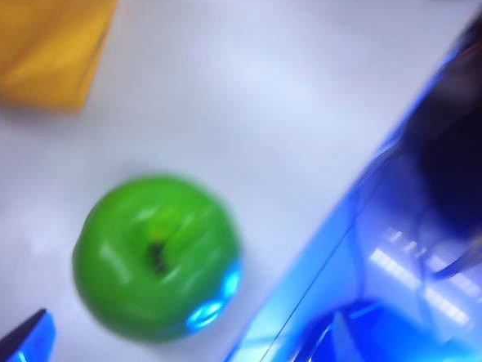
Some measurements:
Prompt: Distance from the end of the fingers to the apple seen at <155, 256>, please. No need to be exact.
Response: 0.06 m

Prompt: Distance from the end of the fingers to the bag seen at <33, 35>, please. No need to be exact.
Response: 0.18 m

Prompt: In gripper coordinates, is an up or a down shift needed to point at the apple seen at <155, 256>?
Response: down

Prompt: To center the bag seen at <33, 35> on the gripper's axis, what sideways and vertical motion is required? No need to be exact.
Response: left by 0.10 m, up by 0.04 m

